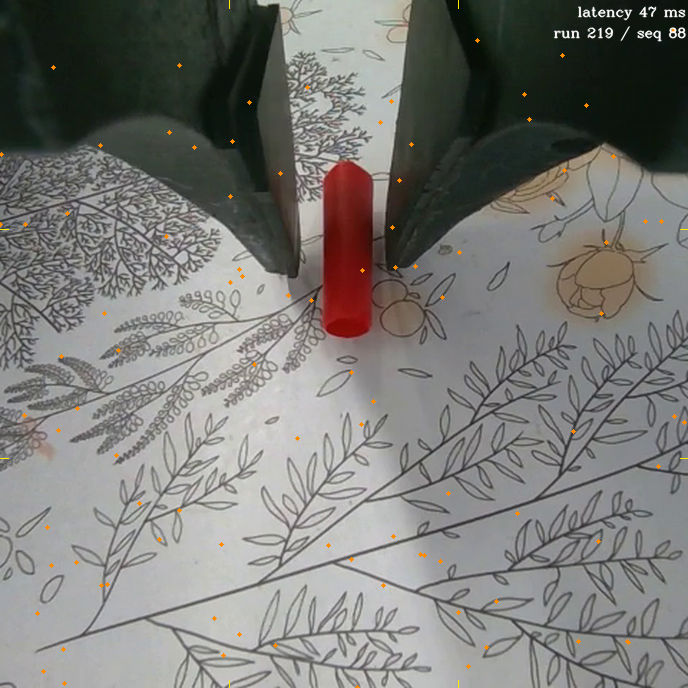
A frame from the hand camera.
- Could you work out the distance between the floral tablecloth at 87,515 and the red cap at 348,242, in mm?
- 86 mm.
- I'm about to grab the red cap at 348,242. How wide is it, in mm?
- 11 mm.
